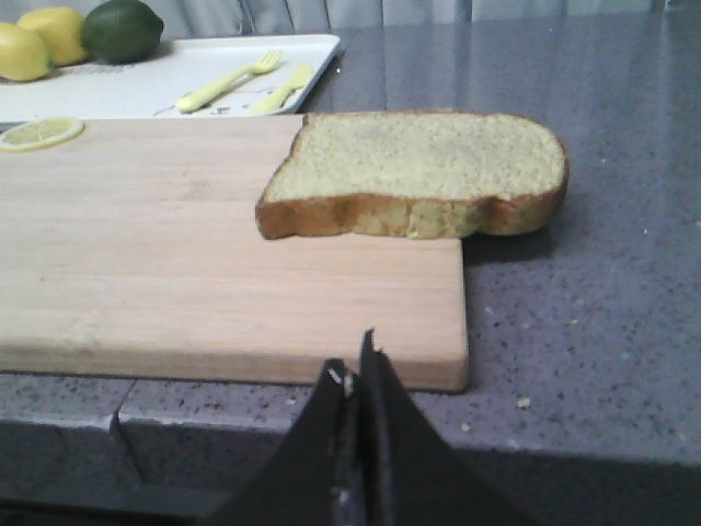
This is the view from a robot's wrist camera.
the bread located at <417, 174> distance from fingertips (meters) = 0.160
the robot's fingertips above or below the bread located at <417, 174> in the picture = below
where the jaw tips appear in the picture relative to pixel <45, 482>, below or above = above
